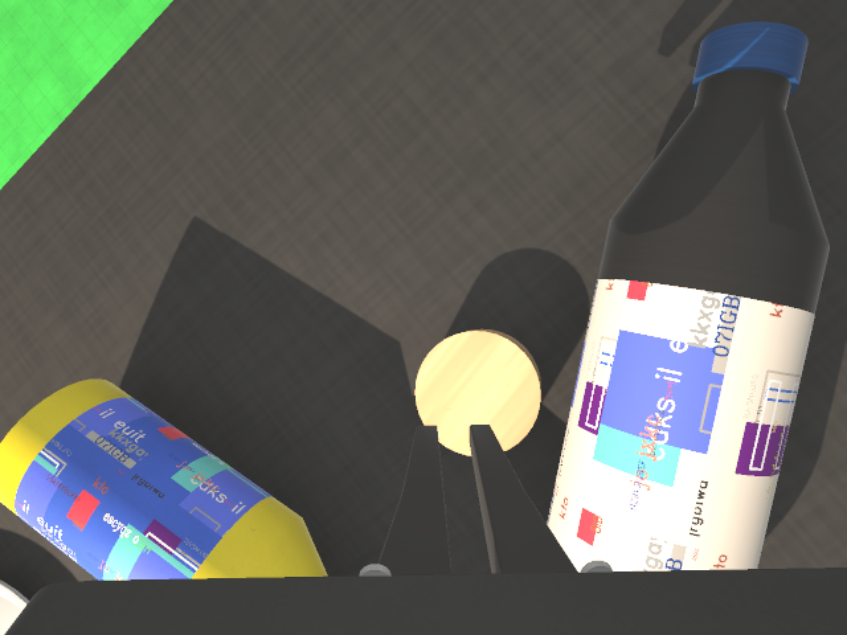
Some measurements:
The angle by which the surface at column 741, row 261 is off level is 4°.
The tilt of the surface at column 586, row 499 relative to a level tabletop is 47°.
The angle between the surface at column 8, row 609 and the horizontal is 2°.
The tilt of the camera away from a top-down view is 12°.
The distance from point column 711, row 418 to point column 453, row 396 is 8.9 centimeters.
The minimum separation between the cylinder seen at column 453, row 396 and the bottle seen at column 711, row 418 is 1.1 centimeters.
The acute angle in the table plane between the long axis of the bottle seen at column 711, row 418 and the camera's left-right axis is 79°.
